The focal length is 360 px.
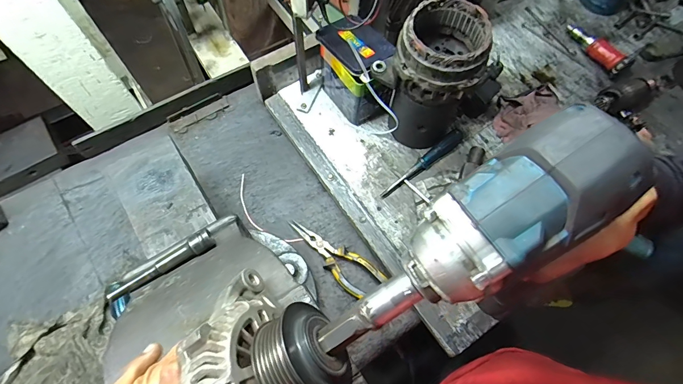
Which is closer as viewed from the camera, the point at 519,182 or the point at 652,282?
the point at 519,182

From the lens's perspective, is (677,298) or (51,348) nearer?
(51,348)

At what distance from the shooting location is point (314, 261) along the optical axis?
0.623m

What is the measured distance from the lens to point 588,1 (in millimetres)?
862

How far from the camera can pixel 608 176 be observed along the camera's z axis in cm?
16.1

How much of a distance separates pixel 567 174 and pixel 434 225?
2.67 inches

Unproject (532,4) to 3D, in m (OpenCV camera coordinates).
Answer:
(0.468, -0.461, 0.875)

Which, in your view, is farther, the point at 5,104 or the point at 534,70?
the point at 5,104

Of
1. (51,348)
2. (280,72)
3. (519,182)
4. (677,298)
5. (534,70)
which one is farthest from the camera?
(677,298)

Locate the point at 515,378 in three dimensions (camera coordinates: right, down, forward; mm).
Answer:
(238, 256, 489)

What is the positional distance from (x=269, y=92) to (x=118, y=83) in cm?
31.0

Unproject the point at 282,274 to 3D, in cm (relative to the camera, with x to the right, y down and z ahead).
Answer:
(-5.8, 8.1, 35.3)

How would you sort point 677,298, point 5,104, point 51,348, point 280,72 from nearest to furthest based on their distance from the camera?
point 51,348, point 280,72, point 5,104, point 677,298

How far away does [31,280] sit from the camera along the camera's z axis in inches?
23.61

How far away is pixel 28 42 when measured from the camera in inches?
22.92

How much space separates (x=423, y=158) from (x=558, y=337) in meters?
1.254

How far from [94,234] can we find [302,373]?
1.965 feet

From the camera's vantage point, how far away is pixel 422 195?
2.122 ft

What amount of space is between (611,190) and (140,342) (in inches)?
14.84

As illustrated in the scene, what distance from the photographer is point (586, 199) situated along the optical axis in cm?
16.4

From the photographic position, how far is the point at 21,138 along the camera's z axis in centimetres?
89.4

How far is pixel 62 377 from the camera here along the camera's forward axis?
484 mm

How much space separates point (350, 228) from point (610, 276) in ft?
4.216
